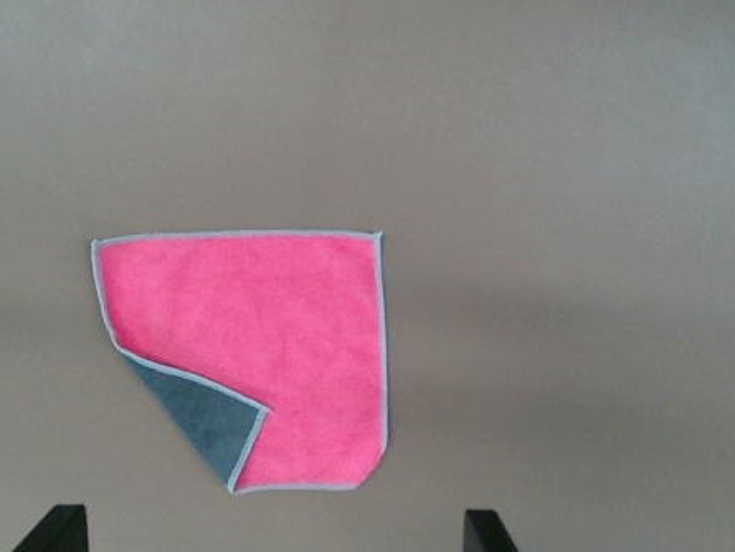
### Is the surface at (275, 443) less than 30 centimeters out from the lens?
nope

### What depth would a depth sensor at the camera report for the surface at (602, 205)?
about 54.2 centimeters

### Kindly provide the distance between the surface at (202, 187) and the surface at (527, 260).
about 27.7 centimeters

